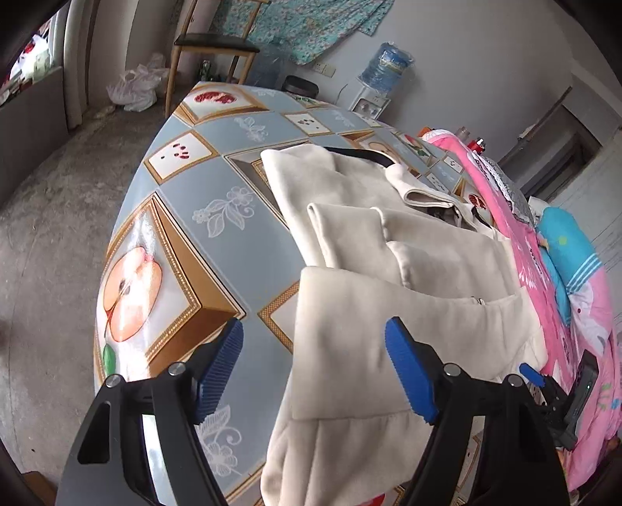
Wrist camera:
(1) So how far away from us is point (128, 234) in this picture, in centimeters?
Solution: 15.3
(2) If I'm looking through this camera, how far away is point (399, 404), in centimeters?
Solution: 13.3
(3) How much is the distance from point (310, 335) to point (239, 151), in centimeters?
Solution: 19.9
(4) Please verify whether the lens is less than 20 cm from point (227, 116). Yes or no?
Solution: no
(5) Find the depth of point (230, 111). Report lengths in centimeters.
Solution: 26.1
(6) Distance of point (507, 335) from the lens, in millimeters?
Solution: 243
